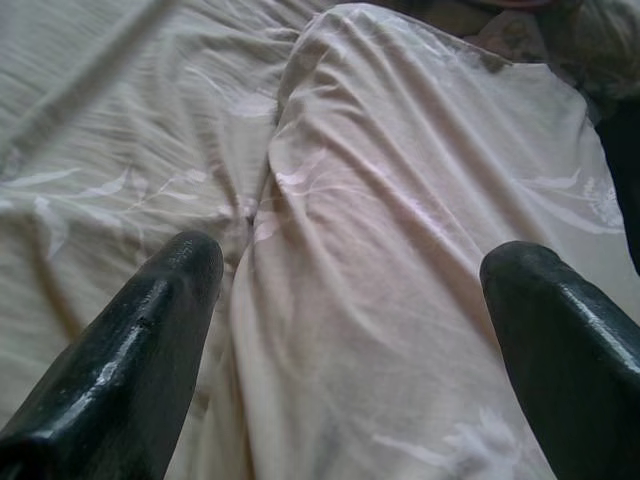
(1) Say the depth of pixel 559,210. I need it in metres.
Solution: Roughly 0.391 m from the viewpoint.
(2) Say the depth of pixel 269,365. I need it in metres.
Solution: Roughly 0.236 m from the viewpoint.
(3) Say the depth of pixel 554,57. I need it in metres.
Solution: Roughly 0.660 m from the viewpoint.
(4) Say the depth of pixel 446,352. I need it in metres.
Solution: Roughly 0.254 m from the viewpoint.
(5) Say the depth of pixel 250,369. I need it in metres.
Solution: Roughly 0.241 m from the viewpoint.
